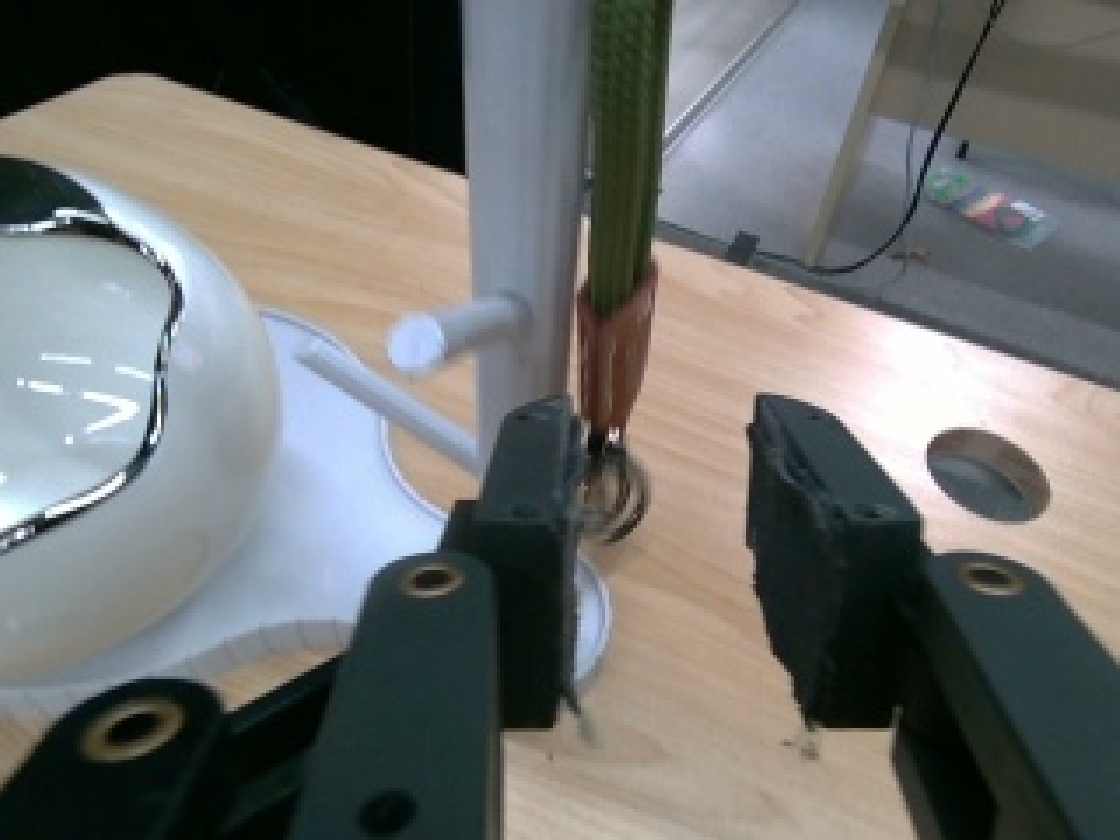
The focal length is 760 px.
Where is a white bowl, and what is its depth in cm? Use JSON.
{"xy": [71, 421], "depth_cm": 23.3}
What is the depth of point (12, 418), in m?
0.235
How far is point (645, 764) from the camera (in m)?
0.218
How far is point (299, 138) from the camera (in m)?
0.450
